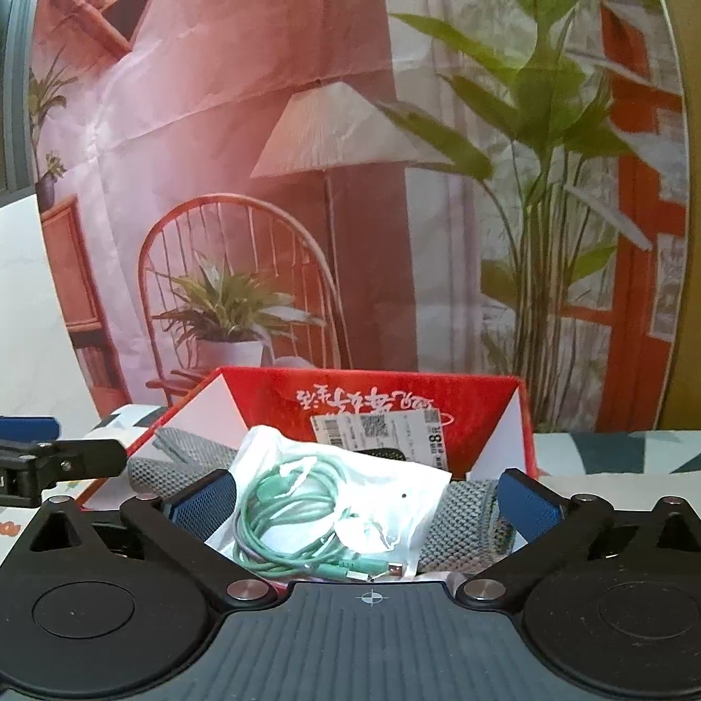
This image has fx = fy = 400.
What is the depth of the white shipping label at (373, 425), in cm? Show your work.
Physical span ≈ 11.9 cm
Edges: (324, 415), (443, 440)
Span in pixels = √((443 - 324)² + (440 - 415)²) = 122 px
Depth = focal length · physical span / span in pixels = 400 · 11.9 / 122 = 39.0 cm
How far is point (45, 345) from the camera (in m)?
0.908
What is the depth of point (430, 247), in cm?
52.2
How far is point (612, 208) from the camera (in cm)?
42.1
